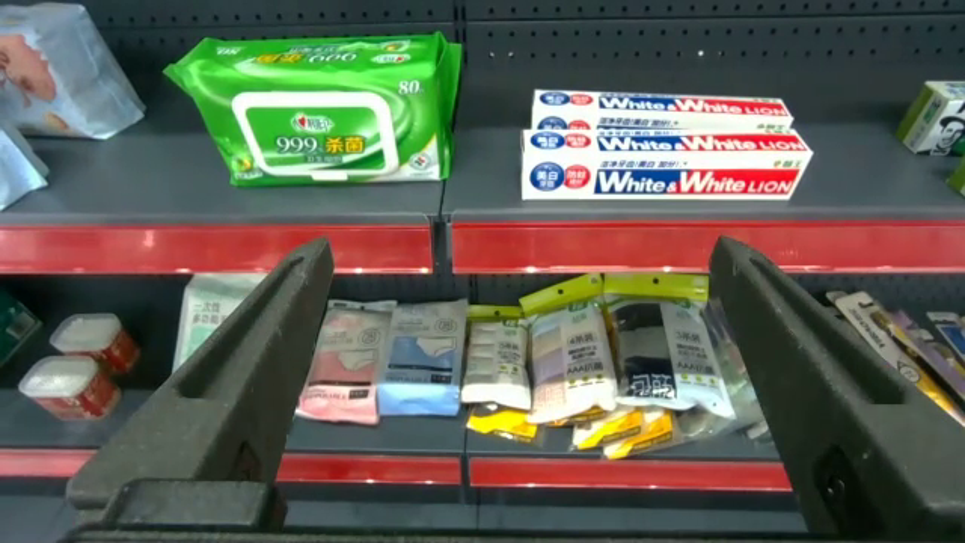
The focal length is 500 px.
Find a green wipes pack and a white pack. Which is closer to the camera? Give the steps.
Green wipes pack: pixel (326, 110), depth ≈ 35.6 cm
White pack: pixel (498, 379), depth ≈ 71.7 cm
Compare the depths: 35.6 < 71.7
Answer: green wipes pack
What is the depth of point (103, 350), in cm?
74.9
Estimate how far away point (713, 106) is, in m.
0.407
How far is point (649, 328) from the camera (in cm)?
71.1
